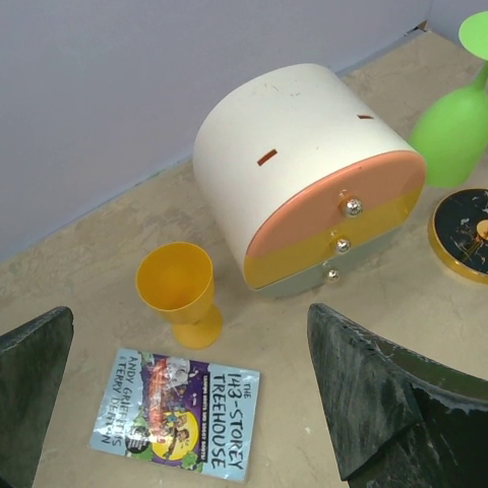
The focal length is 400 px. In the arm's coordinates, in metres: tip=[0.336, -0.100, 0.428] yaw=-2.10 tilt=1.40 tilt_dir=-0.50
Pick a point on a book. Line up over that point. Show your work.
Book: at (177, 412)
Spot straight below the gripper: (244, 438)
Error right in the picture ≈ -0.083 m
Error up in the picture ≈ 0.031 m
Picture right, in the arm's axes = (cos(yaw), sin(yaw)) = (cos(-2.10), sin(-2.10)) = (-0.505, -0.863)
Picture up, in the arm's axes = (-sin(yaw), cos(yaw)) = (0.863, -0.505)
Move = error right * picture right + error up * picture up = -0.083 * (-0.505, -0.863) + 0.031 * (0.863, -0.505) = (0.069, 0.056) m
Goal = tip + move = (0.336, -0.100) + (0.069, 0.056) = (0.405, -0.044) m
Distance to move = sqrt(0.069^2 + 0.056^2) = 0.089 m
Already lined up (within 0.02 m)? 0.089 >= 0.02, so no
